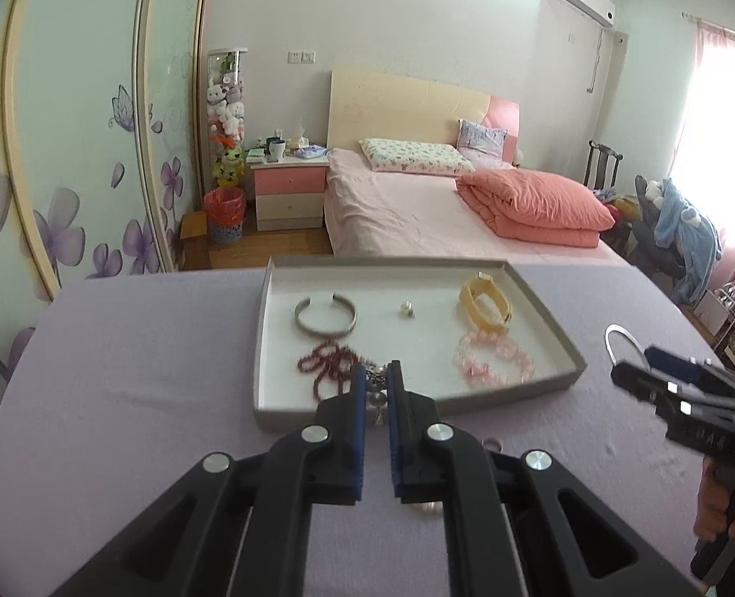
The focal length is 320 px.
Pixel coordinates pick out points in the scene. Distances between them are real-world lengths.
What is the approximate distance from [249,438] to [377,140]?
2014 millimetres

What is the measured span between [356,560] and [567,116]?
3.277 meters

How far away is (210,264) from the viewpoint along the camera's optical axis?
157.8 centimetres

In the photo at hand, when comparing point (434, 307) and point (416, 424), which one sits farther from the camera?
point (434, 307)

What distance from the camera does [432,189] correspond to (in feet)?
5.240

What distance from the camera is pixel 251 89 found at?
1.636 m

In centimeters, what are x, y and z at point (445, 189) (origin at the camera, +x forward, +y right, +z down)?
(163.4, 42.0, -59.6)

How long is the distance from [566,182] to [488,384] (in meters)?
1.499

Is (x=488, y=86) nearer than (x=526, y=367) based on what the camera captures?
No

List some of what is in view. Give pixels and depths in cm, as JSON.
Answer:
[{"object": "tray", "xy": [550, 319], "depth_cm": 34.3}]

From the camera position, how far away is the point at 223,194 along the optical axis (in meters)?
1.778

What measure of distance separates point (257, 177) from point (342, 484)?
192.7cm

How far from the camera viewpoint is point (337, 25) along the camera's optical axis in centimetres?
148.3

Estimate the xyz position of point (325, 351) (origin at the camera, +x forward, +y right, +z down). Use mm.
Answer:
(306, -40, 52)

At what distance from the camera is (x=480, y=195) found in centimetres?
144.3

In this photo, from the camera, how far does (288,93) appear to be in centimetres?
172.3

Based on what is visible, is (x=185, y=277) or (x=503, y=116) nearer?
(x=185, y=277)

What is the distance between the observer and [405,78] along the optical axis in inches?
69.24
